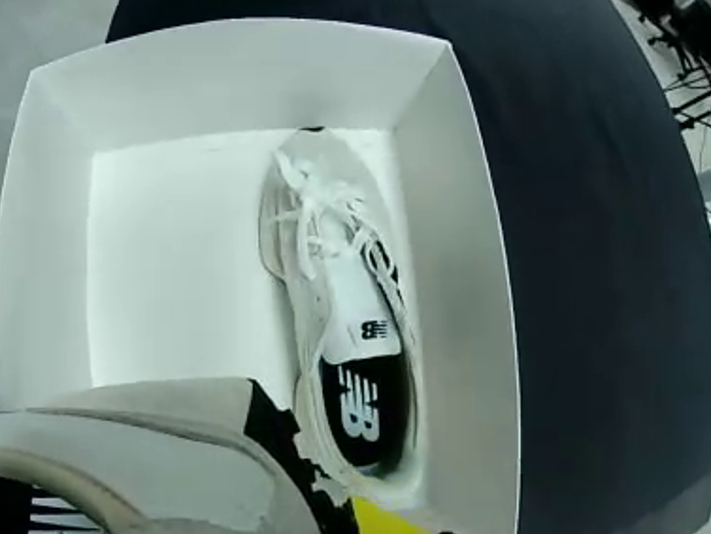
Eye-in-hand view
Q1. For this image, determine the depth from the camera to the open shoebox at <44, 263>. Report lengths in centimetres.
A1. That's 22.3 centimetres.

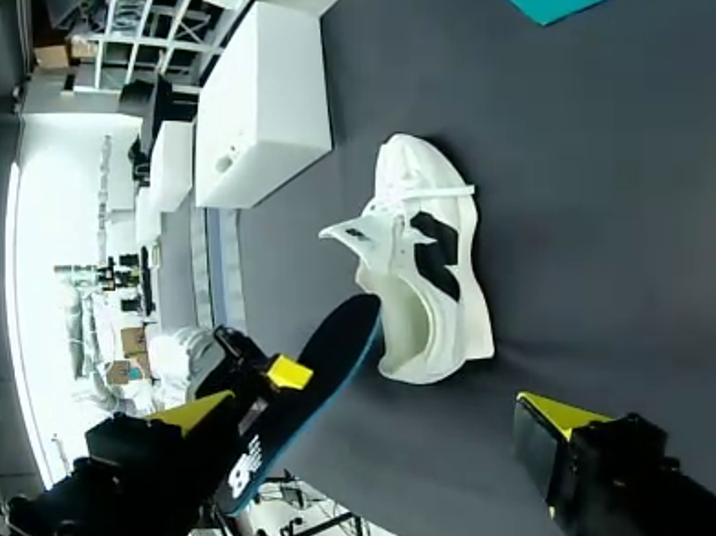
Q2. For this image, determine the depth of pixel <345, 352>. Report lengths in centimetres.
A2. That's 35.5 centimetres.

